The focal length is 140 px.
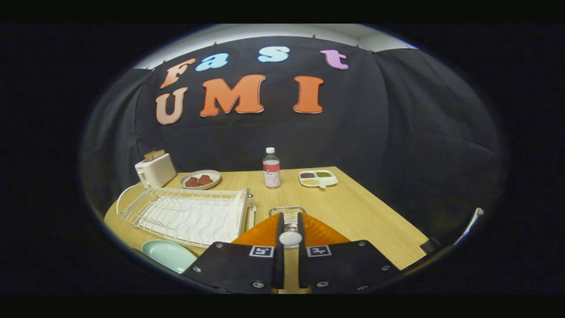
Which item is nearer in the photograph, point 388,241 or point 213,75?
point 388,241

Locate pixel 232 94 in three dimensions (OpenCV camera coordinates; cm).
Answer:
(-28.2, -42.3, 64.1)

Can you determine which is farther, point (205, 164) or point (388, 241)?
point (205, 164)

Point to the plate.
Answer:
(170, 255)

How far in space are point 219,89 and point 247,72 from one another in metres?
0.187

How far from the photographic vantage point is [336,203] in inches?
17.55

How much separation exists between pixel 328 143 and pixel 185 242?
0.791m

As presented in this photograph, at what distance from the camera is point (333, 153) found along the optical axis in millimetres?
785

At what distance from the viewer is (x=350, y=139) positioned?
763 mm

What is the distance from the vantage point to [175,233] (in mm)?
251

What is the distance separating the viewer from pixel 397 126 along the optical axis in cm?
66.1

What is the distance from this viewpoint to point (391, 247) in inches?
8.46

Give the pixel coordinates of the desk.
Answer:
(362,212)

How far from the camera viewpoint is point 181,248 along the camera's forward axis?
18.8 centimetres

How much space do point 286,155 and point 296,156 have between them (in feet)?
0.188

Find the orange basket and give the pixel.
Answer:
(318, 232)

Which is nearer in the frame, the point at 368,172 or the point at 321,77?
the point at 321,77

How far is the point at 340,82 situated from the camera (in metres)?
0.663

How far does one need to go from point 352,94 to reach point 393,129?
35.8 cm

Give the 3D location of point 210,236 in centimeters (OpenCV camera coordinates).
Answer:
(-18.4, 19.9, 27.4)
